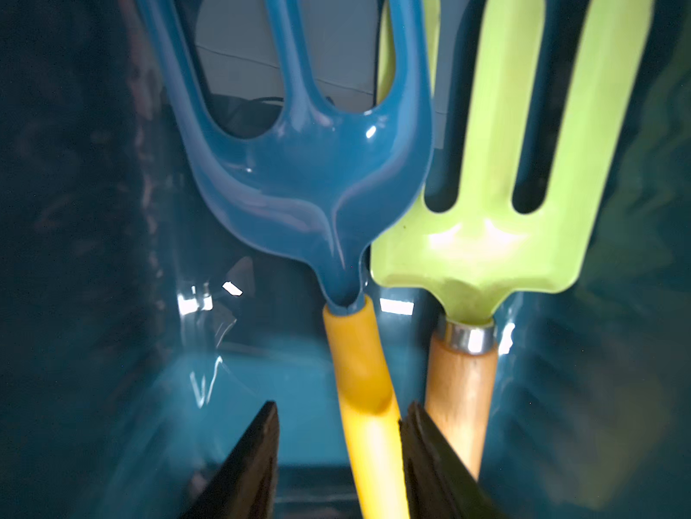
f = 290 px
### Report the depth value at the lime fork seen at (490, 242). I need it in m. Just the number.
0.101

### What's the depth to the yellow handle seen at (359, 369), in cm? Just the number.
10.4

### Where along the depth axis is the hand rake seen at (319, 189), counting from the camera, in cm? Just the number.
9.1

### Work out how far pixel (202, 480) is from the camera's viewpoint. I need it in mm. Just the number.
134

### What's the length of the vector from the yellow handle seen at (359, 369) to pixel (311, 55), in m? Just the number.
0.094

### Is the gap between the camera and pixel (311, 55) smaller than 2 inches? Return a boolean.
false

